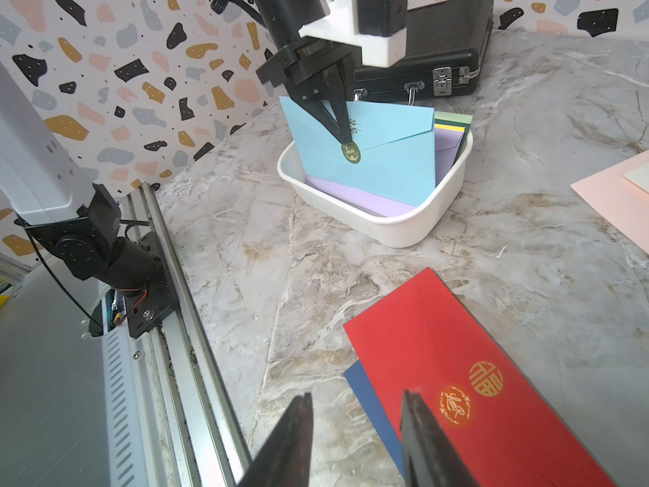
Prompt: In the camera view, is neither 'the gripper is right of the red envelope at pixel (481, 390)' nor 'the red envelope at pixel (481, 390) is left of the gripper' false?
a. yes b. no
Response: b.

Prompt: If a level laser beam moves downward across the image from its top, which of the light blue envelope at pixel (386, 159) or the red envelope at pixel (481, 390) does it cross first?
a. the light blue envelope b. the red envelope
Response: a.

